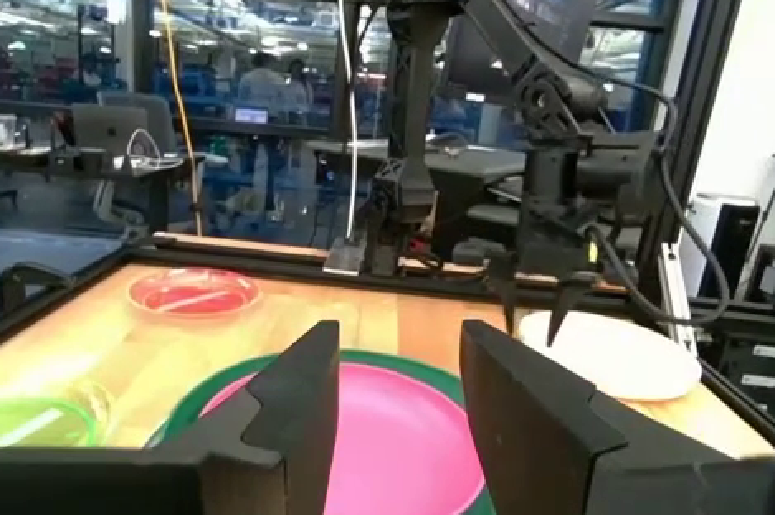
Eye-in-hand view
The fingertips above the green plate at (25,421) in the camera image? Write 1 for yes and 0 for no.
1
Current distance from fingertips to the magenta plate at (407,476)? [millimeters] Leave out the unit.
261
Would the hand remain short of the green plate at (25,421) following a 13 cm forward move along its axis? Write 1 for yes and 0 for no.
1
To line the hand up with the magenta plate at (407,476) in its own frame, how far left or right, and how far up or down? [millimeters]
right: 26 and down: 195
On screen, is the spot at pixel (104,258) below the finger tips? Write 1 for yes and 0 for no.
0
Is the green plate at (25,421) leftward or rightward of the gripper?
left
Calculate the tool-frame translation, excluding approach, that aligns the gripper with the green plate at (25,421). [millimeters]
left: 243 and down: 192
